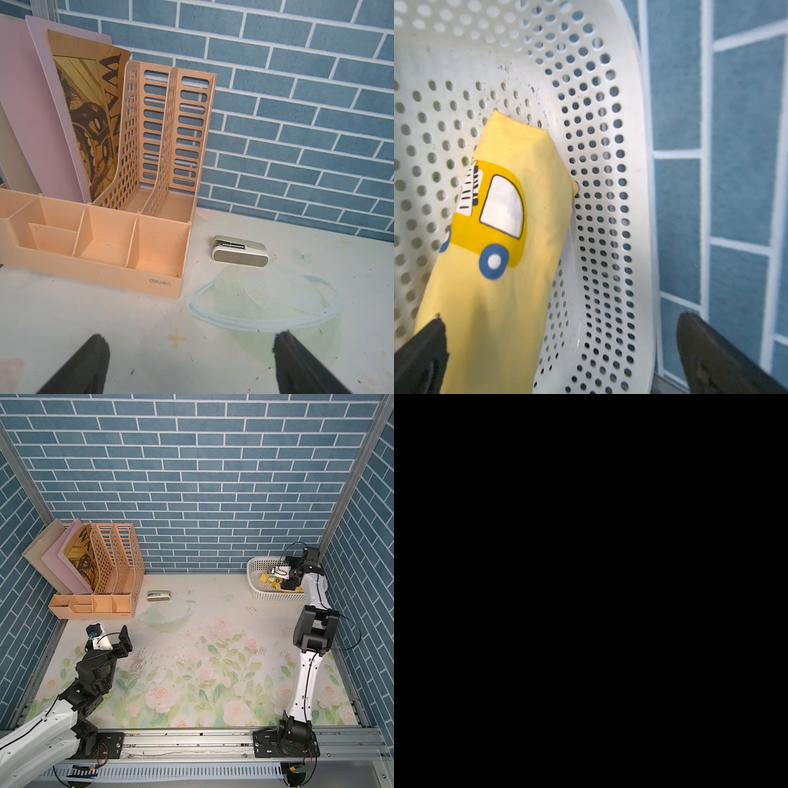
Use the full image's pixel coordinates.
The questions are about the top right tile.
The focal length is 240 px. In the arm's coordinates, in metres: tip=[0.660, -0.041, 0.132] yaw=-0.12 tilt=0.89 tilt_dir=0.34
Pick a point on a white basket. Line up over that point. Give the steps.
White basket: pixel (636, 116)
Going straight down, the gripper lands at: (473, 271)
Offset right in the picture ≈ 0.113 m
Offset up in the picture ≈ 0.091 m
Picture right, in the arm's axes = (cos(yaw), sin(yaw)) = (cos(-0.12), sin(-0.12)) = (0.993, -0.120)
Picture up, in the arm's axes = (-sin(yaw), cos(yaw)) = (0.120, 0.993)
Move = offset right × picture right + offset up × picture up = 0.113 × (0.993, -0.120) + 0.091 × (0.120, 0.993) = (0.123, 0.077) m
New position = tip + move = (0.660, -0.041) + (0.123, 0.077) = (0.783, 0.036) m
Length of the move = √(0.123² + 0.077²) = 0.145 m
Lined up before the move (within 0.02 m)? 0.145 ≥ 0.02, so no
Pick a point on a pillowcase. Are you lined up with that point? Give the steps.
Pillowcase: pixel (501, 245)
Going straight down, the gripper lands at: (473, 271)
Offset right in the picture ≈ 0.018 m
Offset up in the picture ≈ 0.011 m
Picture right, in the arm's axes = (cos(yaw), sin(yaw)) = (cos(-0.12), sin(-0.12)) = (0.993, -0.120)
Picture up, in the arm's axes = (-sin(yaw), cos(yaw)) = (0.120, 0.993)
Move = offset right × picture right + offset up × picture up = 0.018 × (0.993, -0.120) + 0.011 × (0.120, 0.993) = (0.019, 0.009) m
New position = tip + move = (0.660, -0.041) + (0.019, 0.009) = (0.679, -0.032) m
Length of the move = √(0.019² + 0.009²) = 0.021 m
Lined up (within 0.02 m)? 0.021 ≥ 0.02, so no
